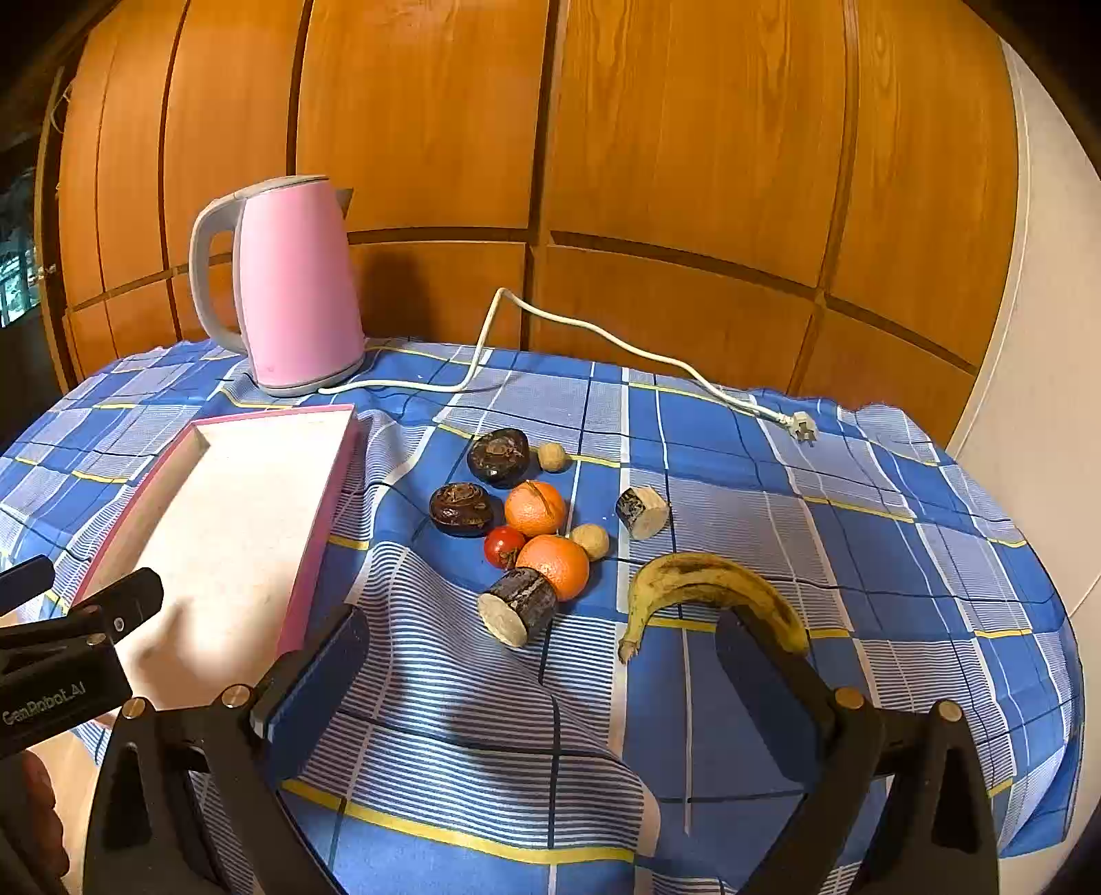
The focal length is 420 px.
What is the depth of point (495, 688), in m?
0.17
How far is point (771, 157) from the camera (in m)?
0.34
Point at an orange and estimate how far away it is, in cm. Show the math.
Location: (556, 557)
Edge pixels: (530, 540), (584, 585)
Apparent size = √((584 − 530)² + (585 − 540)²) = 70 px
Actual size ≈ 3.9 cm
Depth = focal length × actual size ÷ apparent size = 420 × 3.9 ÷ 70 = 23.4 cm
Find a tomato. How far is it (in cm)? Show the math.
Location: (502, 545)
Edge pixels: (493, 565), (512, 526)
Apparent size = √((512 − 493)² + (565 − 526)²) = 43 px
Actual size ≈ 2.5 cm
Depth = focal length × actual size ÷ apparent size = 420 × 2.5 ÷ 43 = 24.4 cm
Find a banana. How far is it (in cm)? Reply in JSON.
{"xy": [671, 579], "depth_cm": 23.5}
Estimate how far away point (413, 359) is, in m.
0.48
